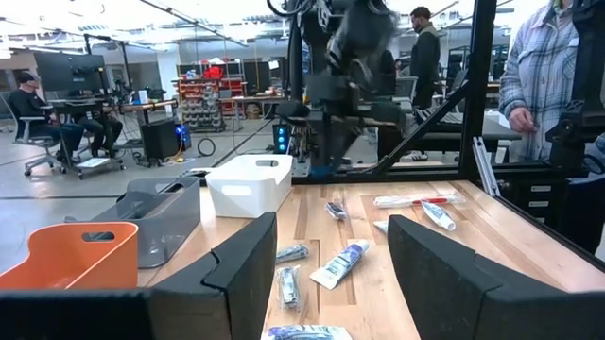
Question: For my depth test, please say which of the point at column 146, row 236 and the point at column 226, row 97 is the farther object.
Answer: The point at column 226, row 97 is deeper.

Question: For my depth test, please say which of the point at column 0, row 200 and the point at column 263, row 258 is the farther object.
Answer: The point at column 0, row 200 is deeper.

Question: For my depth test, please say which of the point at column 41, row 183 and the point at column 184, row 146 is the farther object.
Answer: The point at column 184, row 146 is deeper.

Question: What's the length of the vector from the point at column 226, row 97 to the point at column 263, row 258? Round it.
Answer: Around 4.3 metres.

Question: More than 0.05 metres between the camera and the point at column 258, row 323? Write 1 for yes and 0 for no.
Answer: 1

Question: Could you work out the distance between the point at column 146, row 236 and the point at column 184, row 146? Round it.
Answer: I get 3.5 metres.

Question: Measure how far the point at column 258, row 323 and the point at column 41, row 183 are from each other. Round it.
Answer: They're about 3.7 metres apart.

